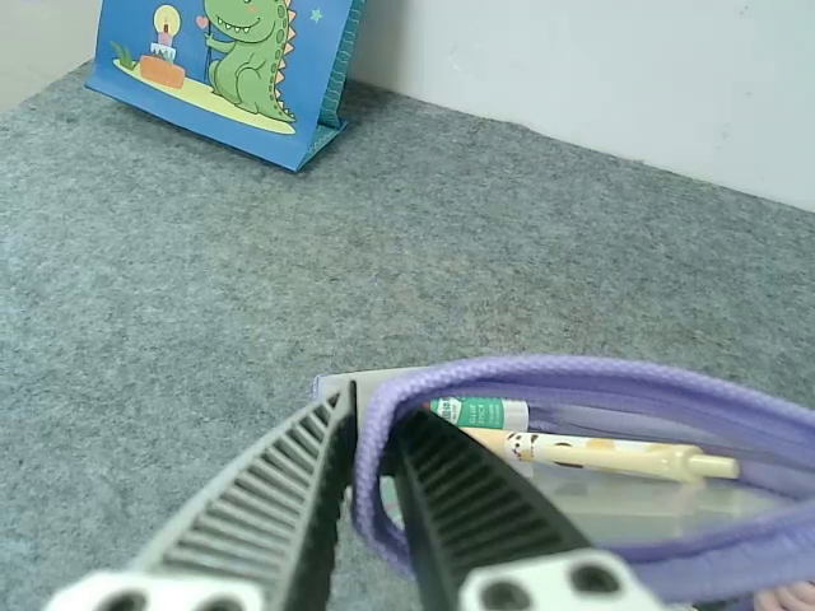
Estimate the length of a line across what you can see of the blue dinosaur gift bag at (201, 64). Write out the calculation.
Physical size ≈ 19.5 cm
Edges: (96, 48), (342, 87)
Apparent size = sqrt((342 - 96)^2 + (87 - 48)^2) = 249 px
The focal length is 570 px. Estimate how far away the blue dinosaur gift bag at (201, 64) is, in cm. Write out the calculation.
Depth = focal length * physical size / apparent size = 570 * 19.5 / 249 = 44.6 cm
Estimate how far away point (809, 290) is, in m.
0.405
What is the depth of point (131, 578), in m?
0.076
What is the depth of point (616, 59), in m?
0.442
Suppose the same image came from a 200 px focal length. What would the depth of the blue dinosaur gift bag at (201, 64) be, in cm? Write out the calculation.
Depth = focal length * physical size / apparent size = 200 * 19.5 / 249 = 15.7 cm
